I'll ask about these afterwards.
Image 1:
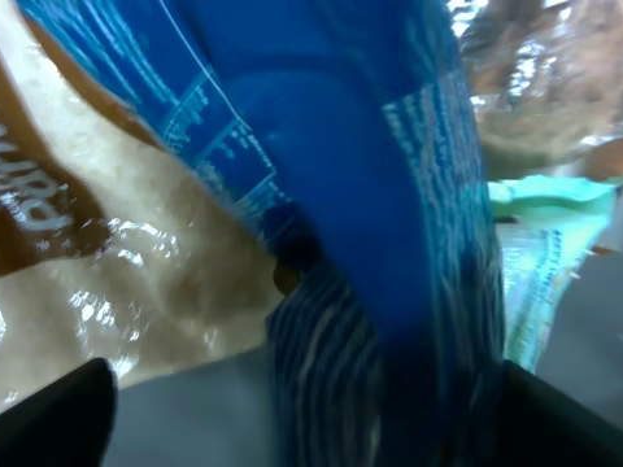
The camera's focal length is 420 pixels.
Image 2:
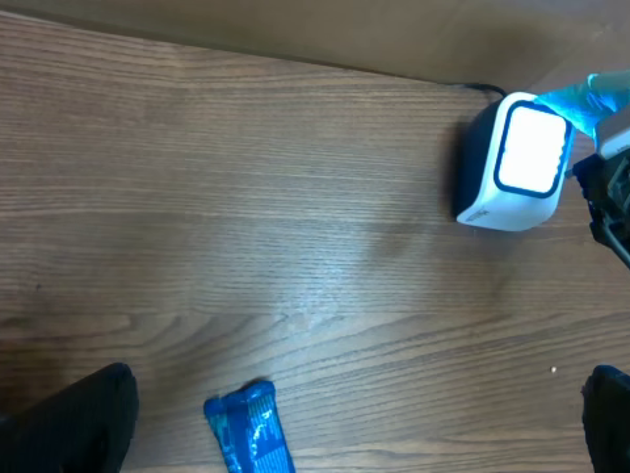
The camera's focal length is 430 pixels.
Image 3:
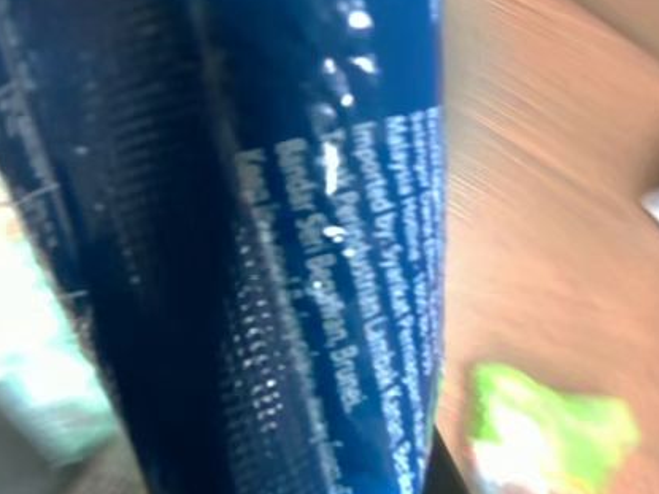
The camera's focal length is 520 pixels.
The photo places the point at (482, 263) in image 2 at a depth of 446 millimetres.
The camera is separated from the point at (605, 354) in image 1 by 162 millimetres.
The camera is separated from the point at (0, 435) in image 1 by 61 millimetres.
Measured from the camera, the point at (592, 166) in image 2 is 224 millimetres away.
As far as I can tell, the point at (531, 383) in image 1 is 80 millimetres from the camera.
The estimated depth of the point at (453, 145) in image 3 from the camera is 459 millimetres.
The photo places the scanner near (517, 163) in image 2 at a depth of 387 millimetres.
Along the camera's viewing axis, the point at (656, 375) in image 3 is 483 millimetres out.
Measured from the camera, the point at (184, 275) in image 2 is 389 millimetres away.
